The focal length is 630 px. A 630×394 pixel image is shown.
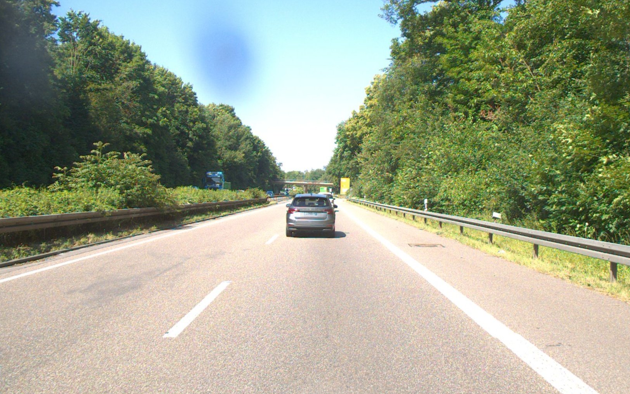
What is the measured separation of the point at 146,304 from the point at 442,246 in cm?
1177

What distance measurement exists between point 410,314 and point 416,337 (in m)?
1.30

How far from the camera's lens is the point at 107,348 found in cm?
627

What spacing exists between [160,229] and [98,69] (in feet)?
144

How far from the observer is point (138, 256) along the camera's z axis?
14.8 metres

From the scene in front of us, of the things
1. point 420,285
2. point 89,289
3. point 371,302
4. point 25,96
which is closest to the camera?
point 371,302

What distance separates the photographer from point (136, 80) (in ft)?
254

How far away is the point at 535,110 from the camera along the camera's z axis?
2208 centimetres

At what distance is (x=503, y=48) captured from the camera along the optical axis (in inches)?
996

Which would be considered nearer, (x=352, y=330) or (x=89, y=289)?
(x=352, y=330)

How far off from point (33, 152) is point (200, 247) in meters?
38.6

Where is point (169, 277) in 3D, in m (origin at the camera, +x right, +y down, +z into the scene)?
(-2.61, 1.38, 11.37)

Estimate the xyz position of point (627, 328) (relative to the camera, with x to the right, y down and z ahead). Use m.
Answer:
(3.65, 1.46, 7.21)

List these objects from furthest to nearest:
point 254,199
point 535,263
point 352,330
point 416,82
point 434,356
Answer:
point 254,199, point 416,82, point 535,263, point 352,330, point 434,356

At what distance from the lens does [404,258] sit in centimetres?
1483

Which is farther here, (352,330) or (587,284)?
(587,284)

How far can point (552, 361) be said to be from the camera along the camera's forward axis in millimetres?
5754

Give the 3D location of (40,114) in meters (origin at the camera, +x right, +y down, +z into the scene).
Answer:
(-24.27, -6.98, 56.60)

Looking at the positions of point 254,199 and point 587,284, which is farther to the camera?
point 254,199

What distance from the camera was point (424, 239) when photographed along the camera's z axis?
21286 millimetres

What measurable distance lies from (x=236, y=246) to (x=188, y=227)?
10246mm

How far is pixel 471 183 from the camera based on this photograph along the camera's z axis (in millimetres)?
27920

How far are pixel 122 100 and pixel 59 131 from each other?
887 inches
